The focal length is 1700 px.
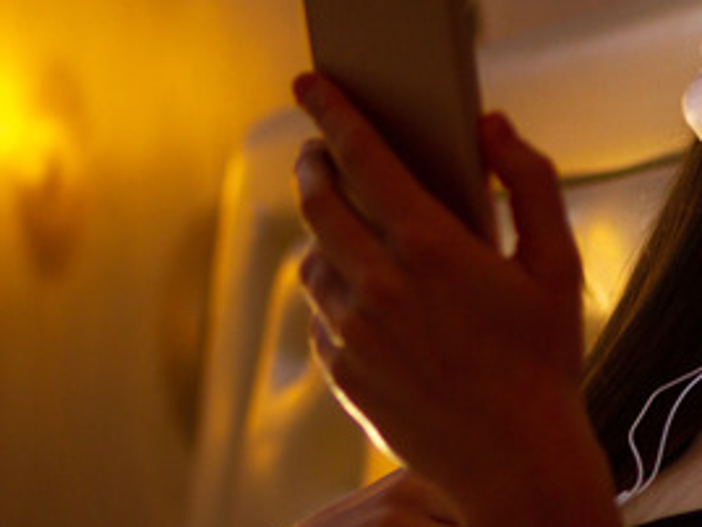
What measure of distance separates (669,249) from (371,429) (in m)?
0.60

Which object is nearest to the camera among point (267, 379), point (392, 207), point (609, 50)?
point (392, 207)

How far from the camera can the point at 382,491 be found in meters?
1.09

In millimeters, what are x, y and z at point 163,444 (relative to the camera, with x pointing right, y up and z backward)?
(-255, -246, -2325)

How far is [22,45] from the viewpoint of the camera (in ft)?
8.84

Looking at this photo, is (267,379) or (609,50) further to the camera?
(267,379)

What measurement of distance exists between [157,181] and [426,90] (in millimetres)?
1671

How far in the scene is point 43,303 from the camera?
8.60 feet

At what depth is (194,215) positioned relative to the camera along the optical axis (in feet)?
7.54

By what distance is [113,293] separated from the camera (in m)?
2.47

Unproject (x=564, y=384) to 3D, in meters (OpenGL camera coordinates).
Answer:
(0.09, -0.05, -0.71)

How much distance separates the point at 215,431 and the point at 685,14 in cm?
70

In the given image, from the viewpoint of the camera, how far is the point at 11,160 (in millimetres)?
2736

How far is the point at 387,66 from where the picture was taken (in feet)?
2.41

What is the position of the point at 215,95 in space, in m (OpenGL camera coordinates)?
(-0.18, 0.22, -2.27)

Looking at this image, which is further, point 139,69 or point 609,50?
point 139,69

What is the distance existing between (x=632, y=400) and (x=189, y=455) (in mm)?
1114

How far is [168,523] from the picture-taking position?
7.61ft

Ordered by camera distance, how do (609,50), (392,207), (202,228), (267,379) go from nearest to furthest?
(392,207)
(609,50)
(267,379)
(202,228)

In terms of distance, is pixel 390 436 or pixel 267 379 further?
pixel 267 379

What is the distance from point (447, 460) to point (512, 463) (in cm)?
3

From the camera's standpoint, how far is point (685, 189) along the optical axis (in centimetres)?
129

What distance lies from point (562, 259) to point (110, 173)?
1821 millimetres
